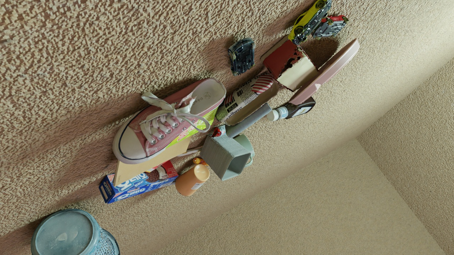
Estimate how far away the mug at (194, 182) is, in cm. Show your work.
Edges: (178, 191), (207, 167)
Real size ≈ 12.6 cm
Apparent size = √((207 - 178)² + (191 - 167)²) = 38 px
Focal length ≈ 330 px
Depth = focal length × real size / apparent size = 330 × 12.6 / 38 = 109.4 cm
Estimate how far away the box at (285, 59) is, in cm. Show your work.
Edges: (273, 45), (304, 84)
Real size ≈ 11.2 cm
Apparent size = √((304 - 273)² + (84 - 45)²) = 50 px
Depth = focal length × real size / apparent size = 330 × 11.2 / 50 = 73.9 cm
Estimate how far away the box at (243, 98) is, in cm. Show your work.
Edges: (217, 120), (274, 79)
Real size ≈ 16.4 cm
Apparent size = √((274 - 217)² + (120 - 79)²) = 70 px
Depth = focal length × real size / apparent size = 330 × 16.4 / 70 = 77.3 cm
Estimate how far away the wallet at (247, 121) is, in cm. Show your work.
Edges: (226, 133), (271, 108)
Real size ≈ 13.6 cm
Apparent size = √((271 - 226)² + (133 - 108)²) = 51 px
Depth = focal length × real size / apparent size = 330 × 13.6 / 51 = 88.0 cm
